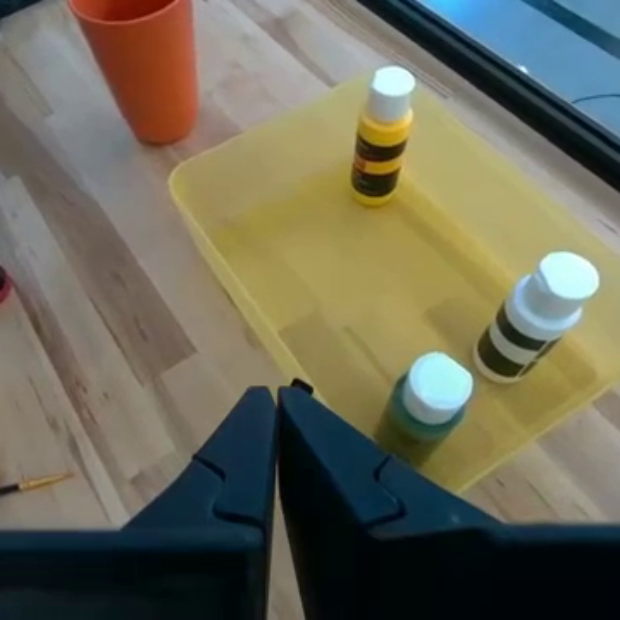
Based on the image, is the yellow bottle located at (386,112) less than 3 inches across?
yes

which way does the yellow bottle located at (386,112) need to move to get to the orange cup located at (138,31)? left or right?
left

In terms of width, is the dark striped bottle located at (539,312) smaller than 0.8 inches?
no

Pretend the robot grabs the dark striped bottle located at (539,312) and brings it to the orange cup located at (138,31). Does the gripper carry it left or right in the frame?
left

For the yellow bottle located at (386,112) to reach the dark striped bottle located at (539,312), which vertical direction in the image does it need to move?
down

Which vertical direction in the image is the orange cup located at (138,31) from the dark striped bottle located at (539,312)? Answer up or down.
up

